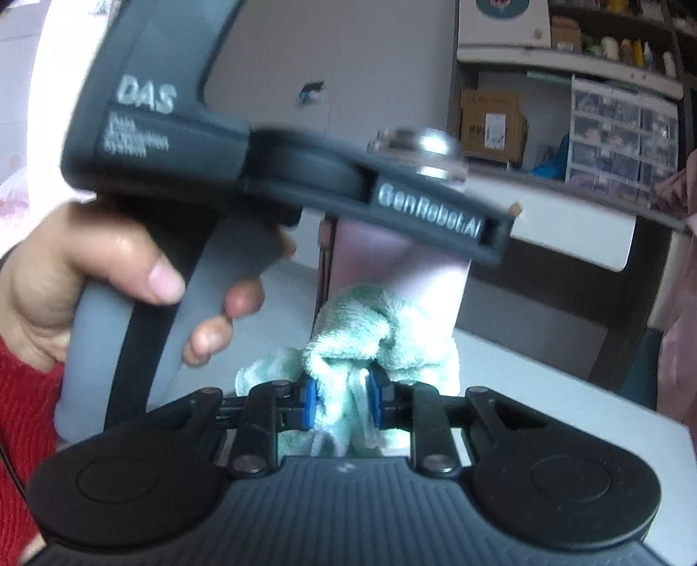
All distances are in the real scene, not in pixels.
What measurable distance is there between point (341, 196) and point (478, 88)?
4.948 feet

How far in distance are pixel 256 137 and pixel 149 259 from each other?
0.186 feet

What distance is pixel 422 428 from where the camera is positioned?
0.070 meters

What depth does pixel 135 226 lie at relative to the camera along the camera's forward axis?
96mm

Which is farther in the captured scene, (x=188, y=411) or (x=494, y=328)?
(x=494, y=328)

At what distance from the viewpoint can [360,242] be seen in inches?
6.79

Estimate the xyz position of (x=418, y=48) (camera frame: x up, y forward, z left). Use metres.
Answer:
(1.260, 1.308, -0.372)

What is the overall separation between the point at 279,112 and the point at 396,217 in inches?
95.06

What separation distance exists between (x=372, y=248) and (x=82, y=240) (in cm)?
13.5

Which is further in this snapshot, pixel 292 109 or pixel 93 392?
pixel 292 109

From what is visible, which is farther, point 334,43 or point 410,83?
point 334,43

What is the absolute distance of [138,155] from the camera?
0.219 ft

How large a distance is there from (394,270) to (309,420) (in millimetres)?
94

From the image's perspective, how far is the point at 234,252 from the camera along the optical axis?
137 mm

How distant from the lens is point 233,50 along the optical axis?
2370 millimetres

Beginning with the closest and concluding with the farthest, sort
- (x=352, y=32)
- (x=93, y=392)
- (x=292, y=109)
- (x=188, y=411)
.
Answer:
1. (x=188, y=411)
2. (x=93, y=392)
3. (x=352, y=32)
4. (x=292, y=109)

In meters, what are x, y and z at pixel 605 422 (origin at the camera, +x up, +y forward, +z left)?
(-0.136, 0.243, -0.273)

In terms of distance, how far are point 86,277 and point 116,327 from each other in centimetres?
2.6

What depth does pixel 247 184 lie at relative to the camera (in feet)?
0.286

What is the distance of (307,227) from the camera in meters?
2.060

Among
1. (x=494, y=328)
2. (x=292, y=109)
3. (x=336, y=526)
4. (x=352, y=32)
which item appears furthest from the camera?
(x=292, y=109)

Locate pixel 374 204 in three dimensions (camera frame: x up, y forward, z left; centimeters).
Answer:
(2.5, 9.1, -0.8)

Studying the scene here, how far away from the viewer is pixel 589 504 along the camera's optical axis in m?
0.035
